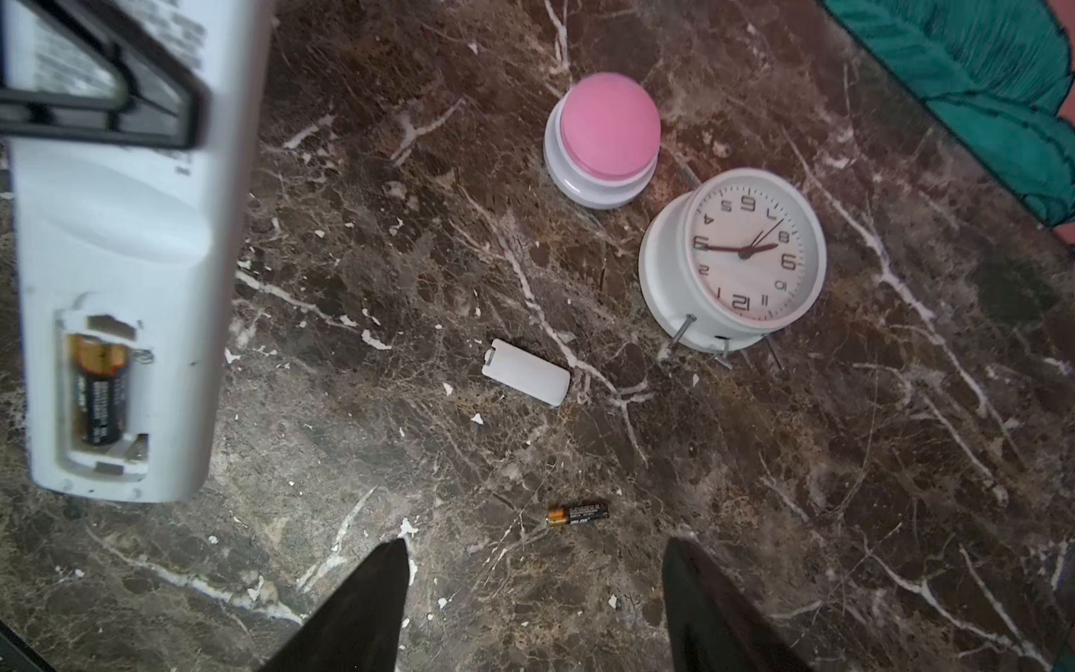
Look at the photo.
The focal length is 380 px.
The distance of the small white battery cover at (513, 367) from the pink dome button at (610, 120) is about 17 centimeters.
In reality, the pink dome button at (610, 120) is 7 centimeters wide.
